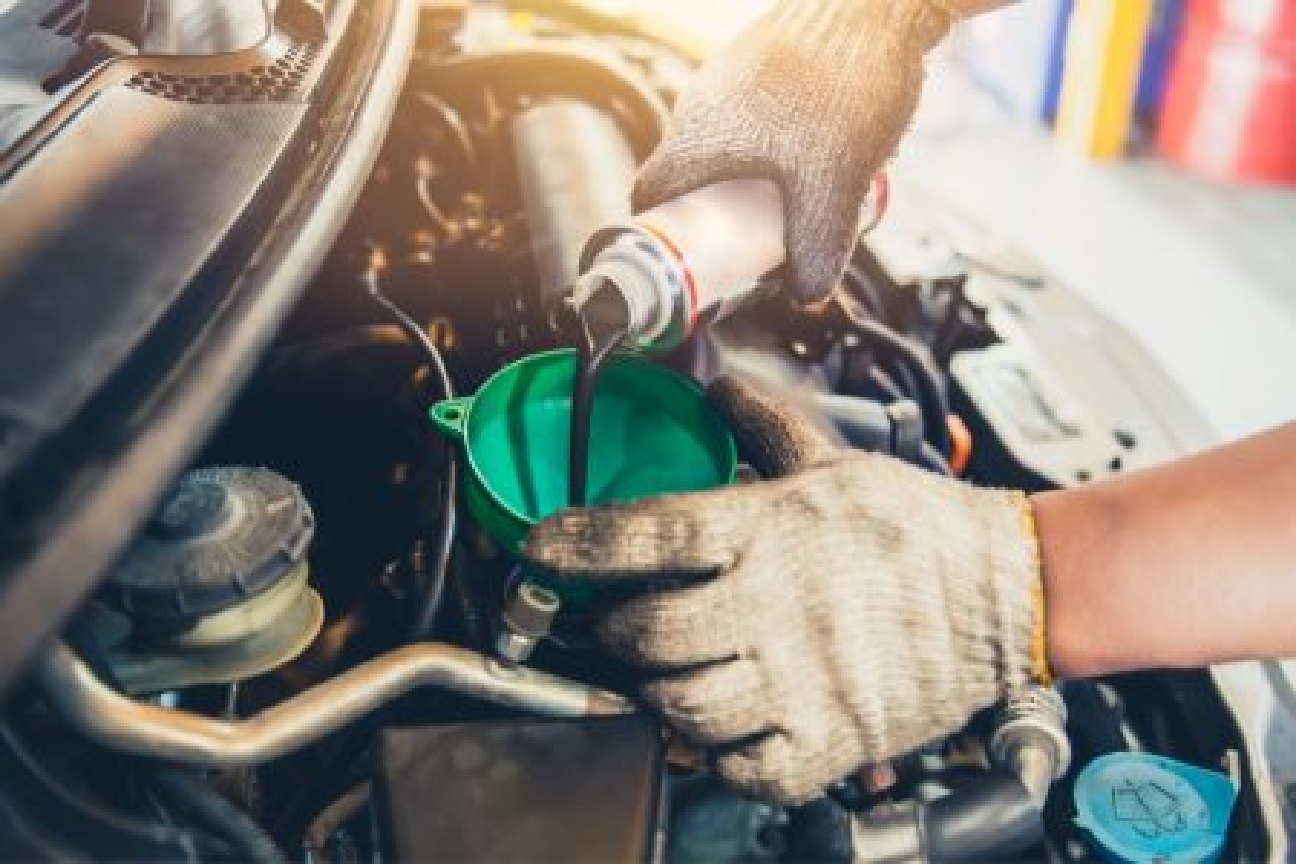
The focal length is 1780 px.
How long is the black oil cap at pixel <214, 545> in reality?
approximately 3 inches
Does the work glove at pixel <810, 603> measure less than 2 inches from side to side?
no
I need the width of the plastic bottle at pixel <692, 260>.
approximately 2 inches
